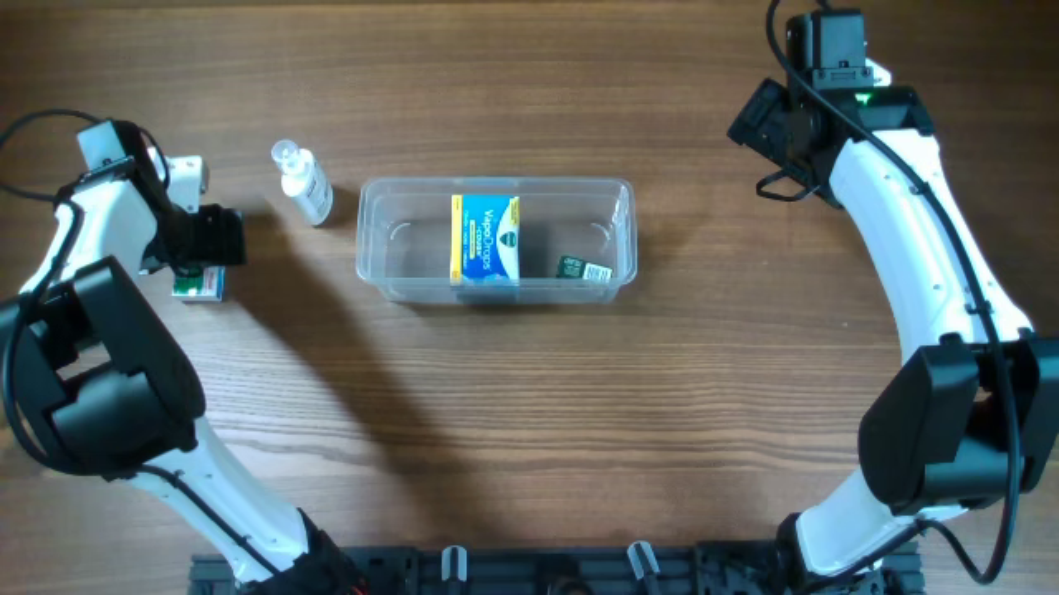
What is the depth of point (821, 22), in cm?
60.8
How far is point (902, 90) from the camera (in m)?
0.570
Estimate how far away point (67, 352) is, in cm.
52.7
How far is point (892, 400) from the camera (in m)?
0.474
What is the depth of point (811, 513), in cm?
66.9
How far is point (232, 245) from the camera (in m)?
0.868
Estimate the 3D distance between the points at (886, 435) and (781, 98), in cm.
38.1
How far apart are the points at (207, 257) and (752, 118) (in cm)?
60.6
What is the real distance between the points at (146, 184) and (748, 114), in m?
0.580
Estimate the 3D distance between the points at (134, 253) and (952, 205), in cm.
61.0
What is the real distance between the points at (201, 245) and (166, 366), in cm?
37.2
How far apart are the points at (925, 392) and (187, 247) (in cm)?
71.3
